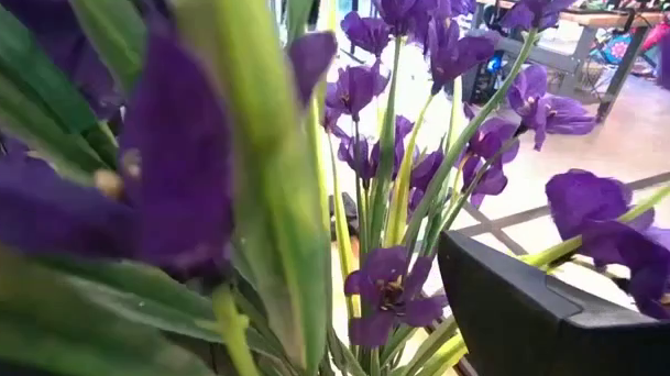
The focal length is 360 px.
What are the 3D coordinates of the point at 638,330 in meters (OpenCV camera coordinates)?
(0.039, 0.018, 0.046)

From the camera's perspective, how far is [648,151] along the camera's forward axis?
101.78 inches

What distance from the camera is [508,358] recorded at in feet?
0.239

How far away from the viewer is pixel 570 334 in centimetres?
5.7

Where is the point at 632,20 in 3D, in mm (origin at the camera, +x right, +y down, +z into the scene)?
(2022, -1141, 2398)

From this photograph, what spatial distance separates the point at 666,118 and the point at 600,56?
1067mm

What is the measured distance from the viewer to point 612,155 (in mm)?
2502

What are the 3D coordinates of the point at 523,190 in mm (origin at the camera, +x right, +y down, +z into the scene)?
(1116, 15, 2105)

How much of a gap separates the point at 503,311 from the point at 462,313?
0.060 feet

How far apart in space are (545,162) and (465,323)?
269.5cm

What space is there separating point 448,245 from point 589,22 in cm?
299.0

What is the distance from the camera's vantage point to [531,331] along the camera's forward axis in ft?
0.216

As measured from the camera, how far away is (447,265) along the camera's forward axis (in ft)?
0.327

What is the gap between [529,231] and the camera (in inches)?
71.91

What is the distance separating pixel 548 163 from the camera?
7.810 ft

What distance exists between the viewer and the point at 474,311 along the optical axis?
0.086 m
